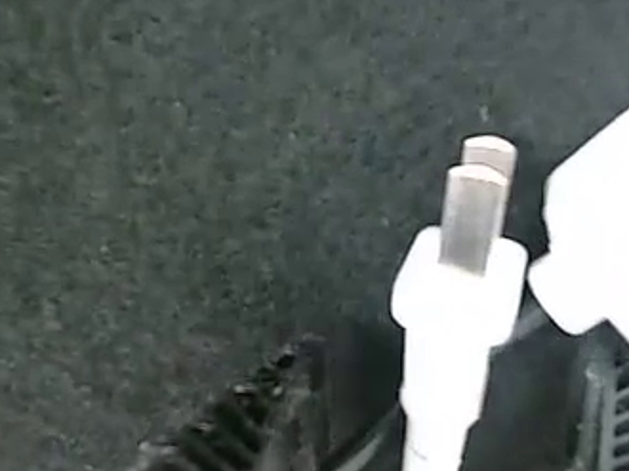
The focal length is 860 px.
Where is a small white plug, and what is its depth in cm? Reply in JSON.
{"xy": [458, 286], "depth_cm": 10.1}
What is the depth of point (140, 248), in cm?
12.3
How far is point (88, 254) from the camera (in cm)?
12.4
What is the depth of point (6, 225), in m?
0.122
